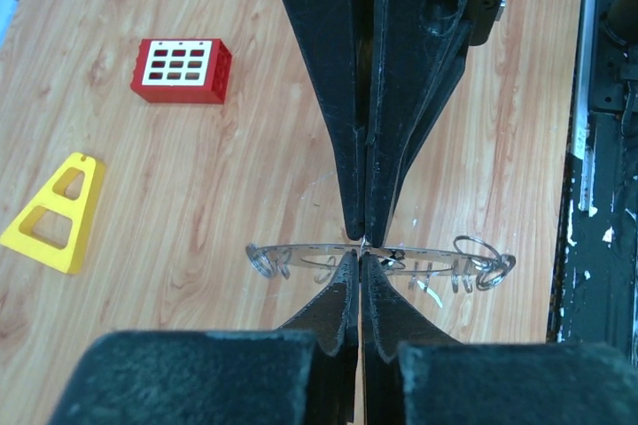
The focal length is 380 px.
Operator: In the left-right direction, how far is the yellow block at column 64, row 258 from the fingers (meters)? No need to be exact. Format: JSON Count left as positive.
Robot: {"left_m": 0.32}
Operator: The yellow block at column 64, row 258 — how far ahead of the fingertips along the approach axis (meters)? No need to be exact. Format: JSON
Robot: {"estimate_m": 0.14}
